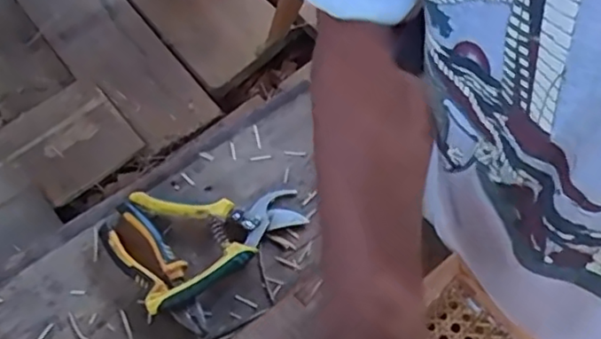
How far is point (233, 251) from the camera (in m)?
0.63
